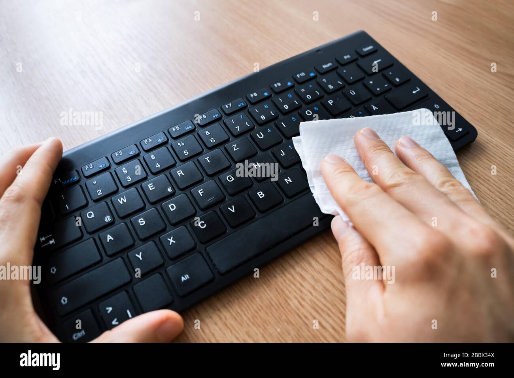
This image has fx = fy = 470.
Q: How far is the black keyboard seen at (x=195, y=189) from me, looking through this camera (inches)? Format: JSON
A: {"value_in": 10.8}
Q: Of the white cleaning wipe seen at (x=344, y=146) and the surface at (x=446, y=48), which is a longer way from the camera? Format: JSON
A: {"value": "surface at (x=446, y=48)"}
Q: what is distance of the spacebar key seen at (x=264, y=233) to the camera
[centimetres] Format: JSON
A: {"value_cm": 26.3}
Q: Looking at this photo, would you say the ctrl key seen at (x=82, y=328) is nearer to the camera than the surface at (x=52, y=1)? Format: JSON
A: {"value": true}
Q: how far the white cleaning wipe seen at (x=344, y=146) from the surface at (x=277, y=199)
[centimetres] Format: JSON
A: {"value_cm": 5.7}
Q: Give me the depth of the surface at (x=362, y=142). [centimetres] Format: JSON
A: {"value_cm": 28.6}
